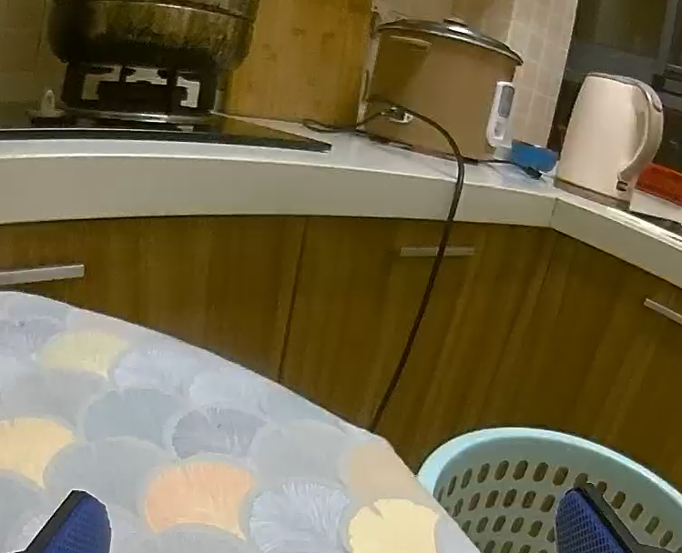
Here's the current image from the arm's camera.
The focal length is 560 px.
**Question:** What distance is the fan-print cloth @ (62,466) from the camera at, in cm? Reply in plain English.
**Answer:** The fan-print cloth @ (62,466) sits 22.5 cm from the camera.

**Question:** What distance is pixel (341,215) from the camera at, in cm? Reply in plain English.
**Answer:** Pixel (341,215) sits 56.4 cm from the camera.

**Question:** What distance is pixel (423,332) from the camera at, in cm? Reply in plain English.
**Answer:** Pixel (423,332) sits 74.3 cm from the camera.

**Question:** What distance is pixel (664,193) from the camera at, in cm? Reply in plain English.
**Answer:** Pixel (664,193) sits 115.5 cm from the camera.

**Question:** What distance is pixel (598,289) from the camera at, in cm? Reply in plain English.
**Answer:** Pixel (598,289) sits 77.2 cm from the camera.

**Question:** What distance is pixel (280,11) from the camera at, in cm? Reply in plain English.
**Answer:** Pixel (280,11) sits 100.5 cm from the camera.

